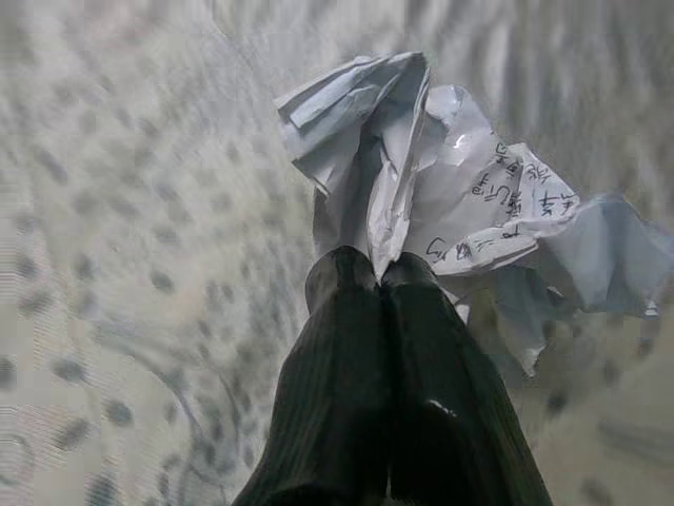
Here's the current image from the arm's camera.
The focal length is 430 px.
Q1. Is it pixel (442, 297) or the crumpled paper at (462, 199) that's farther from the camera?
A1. crumpled paper at (462, 199)

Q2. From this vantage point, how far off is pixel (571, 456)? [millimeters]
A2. 106

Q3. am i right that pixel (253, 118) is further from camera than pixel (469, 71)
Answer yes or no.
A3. No.

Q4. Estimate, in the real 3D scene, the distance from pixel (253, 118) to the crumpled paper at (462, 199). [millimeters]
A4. 75

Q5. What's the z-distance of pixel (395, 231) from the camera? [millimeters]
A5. 102

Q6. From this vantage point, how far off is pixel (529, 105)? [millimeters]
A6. 177

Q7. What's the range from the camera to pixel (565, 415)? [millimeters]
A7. 110

